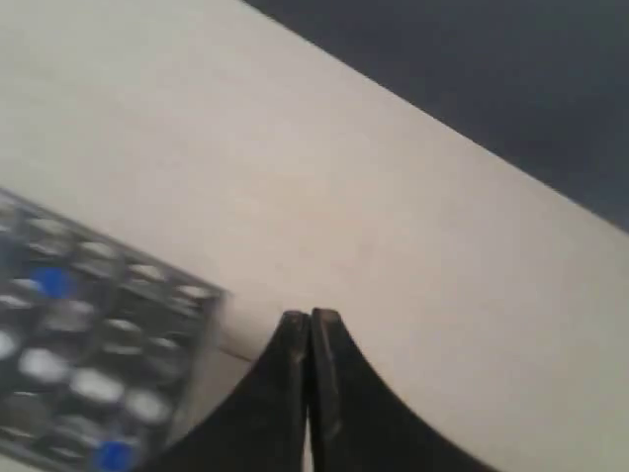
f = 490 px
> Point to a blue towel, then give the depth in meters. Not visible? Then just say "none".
none
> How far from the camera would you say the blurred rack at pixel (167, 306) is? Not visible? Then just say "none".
Around 0.262 meters.
